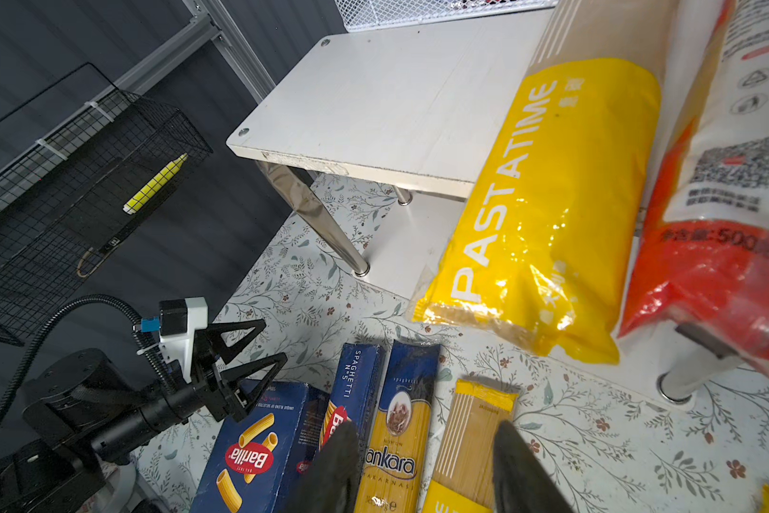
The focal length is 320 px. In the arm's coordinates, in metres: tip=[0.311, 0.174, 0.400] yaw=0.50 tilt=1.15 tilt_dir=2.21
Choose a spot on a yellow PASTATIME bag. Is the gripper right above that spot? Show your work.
Yellow PASTATIME bag: pixel (534, 261)
Going straight down, the gripper lands at: (516, 499)
Error right in the image ≈ 0.044 m
Error up in the image ≈ 0.060 m
Image right, in the arm's axes = (cos(yaw), sin(yaw)) = (cos(0.50), sin(0.50)) = (0.878, 0.479)
Image up, in the arm's axes = (-sin(yaw), cos(yaw)) = (-0.479, 0.878)
Move = error right · image right + error up · image up = 0.044 · (0.878, 0.479) + 0.060 · (-0.479, 0.878) = (0.010, 0.074) m
Target = tip + move = (0.311, 0.174) + (0.010, 0.074) = (0.321, 0.248) m
Distance to move = √(0.010² + 0.074²) = 0.075 m
Lined up (within 0.02 m)? 0.075 ≥ 0.02, so no
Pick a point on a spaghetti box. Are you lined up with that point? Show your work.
Spaghetti box: pixel (354, 392)
Going straight down, the gripper lands at: (516, 499)
Error right in the image ≈ -0.216 m
Error up in the image ≈ 0.128 m
Image right, in the arm's axes = (cos(yaw), sin(yaw)) = (cos(0.50), sin(0.50)) = (0.878, 0.479)
Image up, in the arm's axes = (-sin(yaw), cos(yaw)) = (-0.479, 0.878)
Move = error right · image right + error up · image up = -0.216 · (0.878, 0.479) + 0.128 · (-0.479, 0.878) = (-0.251, 0.009) m
Target = tip + move = (0.311, 0.174) + (-0.251, 0.009) = (0.060, 0.183) m
Distance to move = √((-0.251)² + 0.009²) = 0.251 m
Lined up (within 0.02 m)? 0.251 ≥ 0.02, so no
